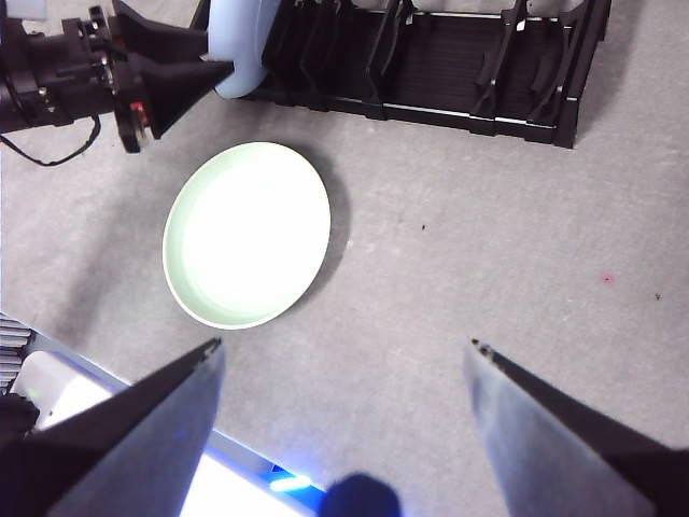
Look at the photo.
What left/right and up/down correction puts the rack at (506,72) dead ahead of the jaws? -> In its own frame, the gripper should go toward the rack at (506,72) by 142 mm right and 68 mm up.
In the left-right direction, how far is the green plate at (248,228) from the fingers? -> The lateral move that lines the hand up with the green plate at (248,228) is 114 mm left.
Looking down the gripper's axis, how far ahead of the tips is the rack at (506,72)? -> The remaining forward travel before the fingers are even with the rack at (506,72) is 364 mm.
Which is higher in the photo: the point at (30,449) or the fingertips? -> In the photo, the fingertips appear higher than the point at (30,449).
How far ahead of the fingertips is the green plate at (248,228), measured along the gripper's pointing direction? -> In the gripper's forward direction, the gap from the tips to the green plate at (248,228) measures 391 mm.
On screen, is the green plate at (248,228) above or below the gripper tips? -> In the image, the green plate at (248,228) is above the gripper tips.
